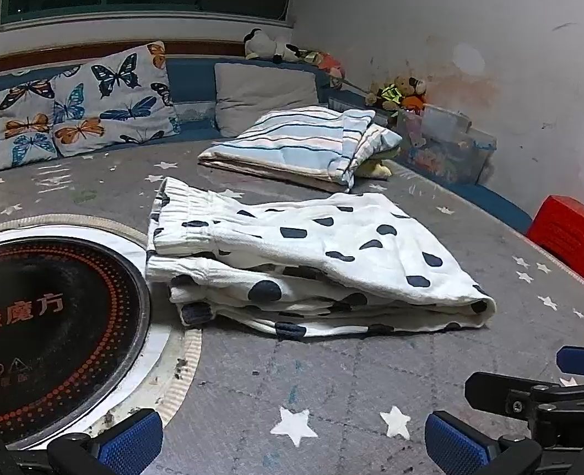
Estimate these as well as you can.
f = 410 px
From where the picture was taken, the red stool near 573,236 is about 1177 millimeters away.
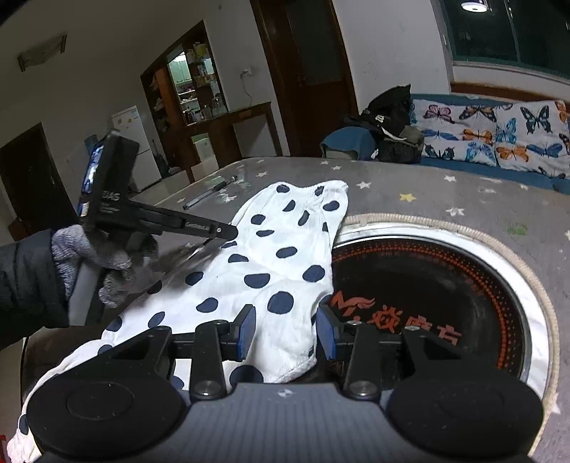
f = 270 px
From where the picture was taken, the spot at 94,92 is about 3047 millimeters away.
